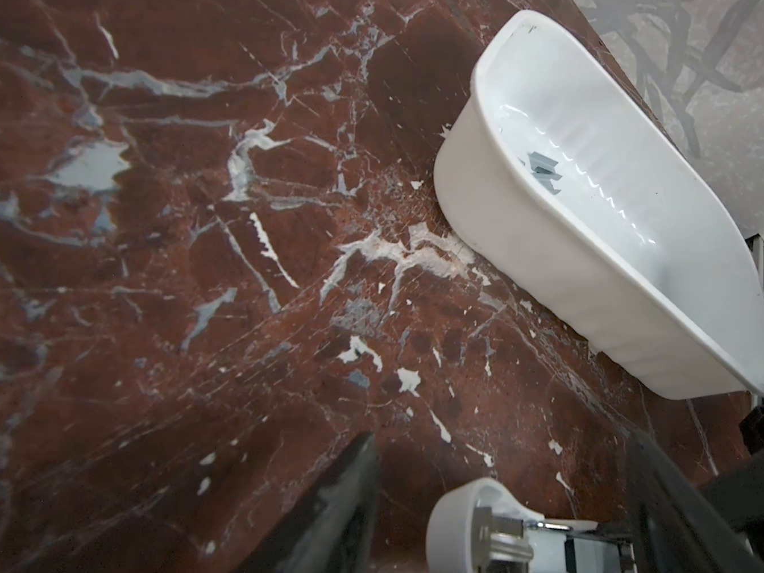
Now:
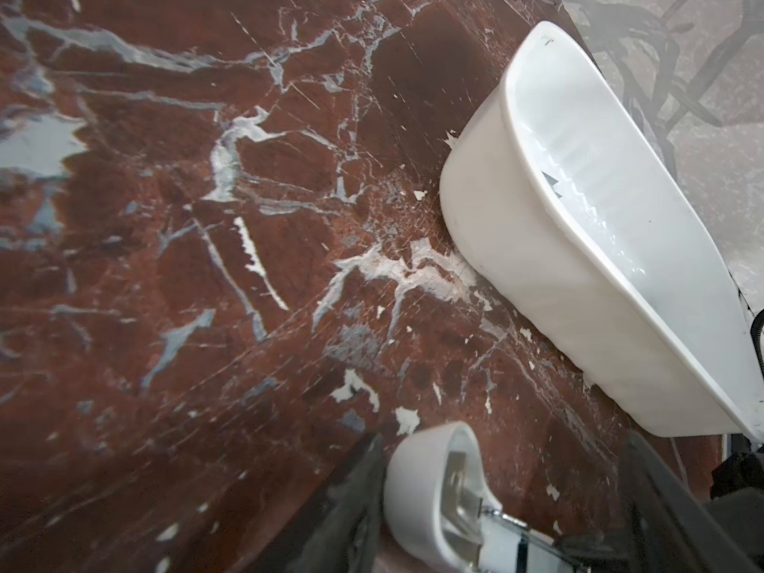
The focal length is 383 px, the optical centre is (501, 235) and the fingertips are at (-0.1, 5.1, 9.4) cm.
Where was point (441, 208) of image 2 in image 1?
[437, 195]
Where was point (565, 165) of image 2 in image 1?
[565, 146]
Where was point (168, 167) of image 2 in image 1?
[193, 176]
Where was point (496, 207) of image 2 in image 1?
[481, 189]
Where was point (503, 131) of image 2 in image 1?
[478, 125]
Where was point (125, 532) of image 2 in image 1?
[175, 456]
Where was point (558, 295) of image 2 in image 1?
[556, 272]
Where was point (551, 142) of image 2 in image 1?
[549, 125]
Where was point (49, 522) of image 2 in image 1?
[120, 445]
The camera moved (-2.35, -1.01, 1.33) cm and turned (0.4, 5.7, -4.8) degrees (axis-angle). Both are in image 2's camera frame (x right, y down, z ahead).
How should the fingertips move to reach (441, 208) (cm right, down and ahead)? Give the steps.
In image 1: (437, 195)
Lens distortion: small
With the camera's turn undone = (437, 195) rotated by (-0.4, -5.7, 4.8) degrees = (401, 190)
Parallax in x = 401 − 441 = -40 px
Pixels from centre = 401 − 501 = -100 px
Depth = (focal length × move right − pixels from centre × move ahead) ÷ parallax = (383 × (-2.35) − (-100) × 1.33) ÷ (-40) = (-900.05 − (-133)) ÷ (-40) = -767.05 ÷ (-40) = 19.2 cm
Right of the camera = (x − centre x) × depth ÷ focal length = (441 − 501) × 19.2 ÷ 383 = -3.0 cm
Down from the camera = (y − centre y) × depth ÷ focal length = (208 − 235) × 19.2 ÷ 383 = -1.4 cm
From the fingertips = (right, down, depth) − fingertips = (-3.0, -1.4, 19.2) − (-0.1, 5.1, 9.4) = (-2.9, -6.5, 9.8) cm
Between the fingers? no
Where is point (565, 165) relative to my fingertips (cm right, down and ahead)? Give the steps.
In image 1: (565, 146)
Lens distortion: small
With the camera's turn undone = (565, 146) rotated by (-0.4, -5.7, 4.8) degrees = (533, 154)
Parallax in x = 533 − 565 = -32 px
Pixels from centre = 533 − 501 = 32 px
Depth = (focal length × move right − pixels from centre × move ahead) ÷ parallax = (383 × (-2.35) − 32 × 1.33) ÷ (-32) = (-900.05 − 42.56) ÷ (-32) = -942.61 ÷ (-32) = 29.5 cm
Right of the camera ≈ 4.9 cm
Down from the camera ≈ -5.0 cm
From the fingertips = (right, down, depth) − fingertips = (4.9, -5.0, 29.5) − (-0.1, 5.1, 9.4) = (5.0, -10.1, 20.1) cm
Between the fingers? no
